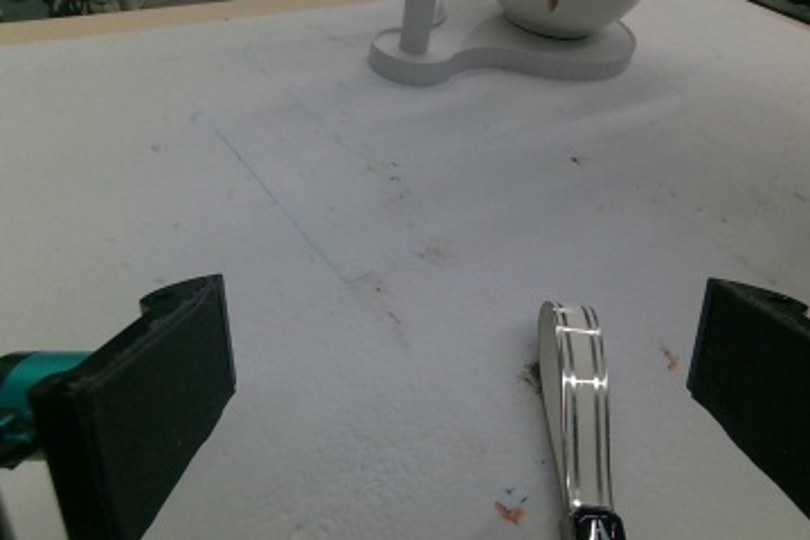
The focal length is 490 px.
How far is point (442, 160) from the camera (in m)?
0.27
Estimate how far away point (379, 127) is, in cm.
28.6
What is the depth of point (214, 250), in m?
0.20
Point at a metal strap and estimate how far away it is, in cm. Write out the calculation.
Location: (577, 415)
Endpoints: (547, 424), (609, 418)
Size in pixels = √((609 − 547)² + (424 − 418)²) = 62 px
Real size ≈ 2.0 cm
Depth = focal length × real size / size in pixels = 490 × 2.0 / 62 = 15.8 cm
